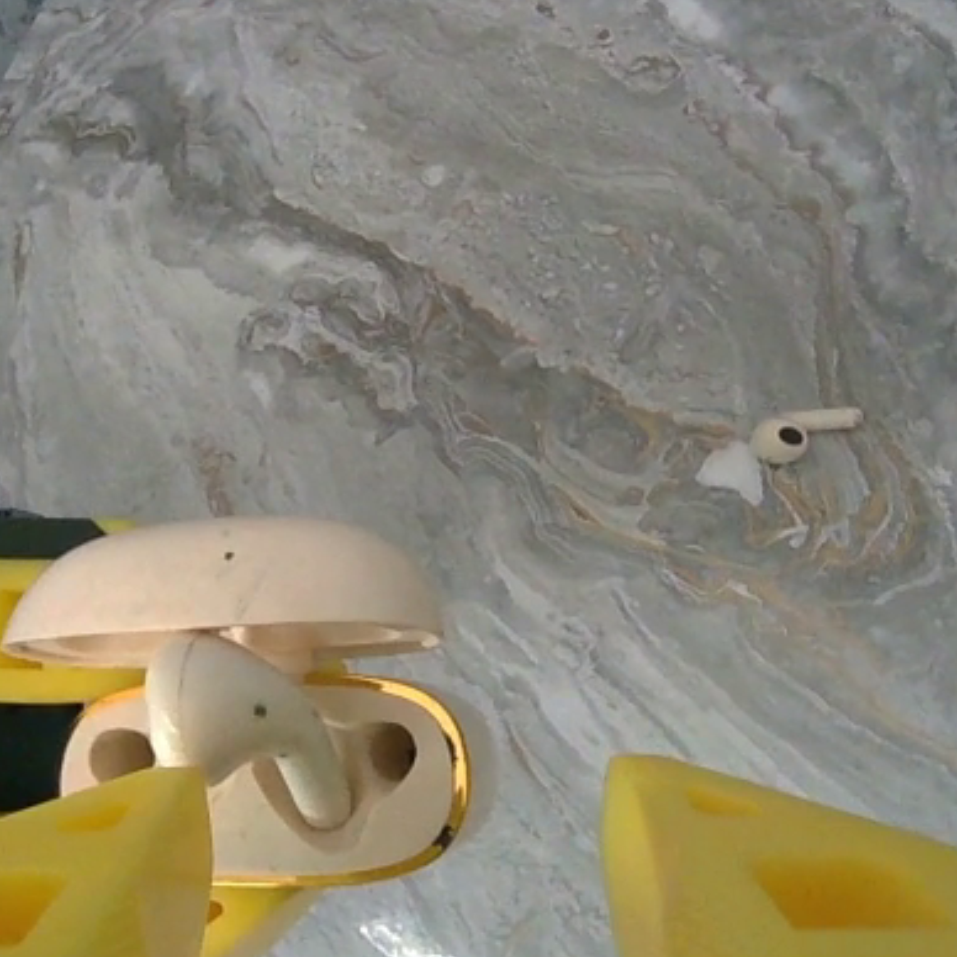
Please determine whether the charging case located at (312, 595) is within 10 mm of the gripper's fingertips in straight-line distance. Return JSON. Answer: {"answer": false}
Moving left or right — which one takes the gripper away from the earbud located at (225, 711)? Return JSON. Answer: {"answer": "right"}
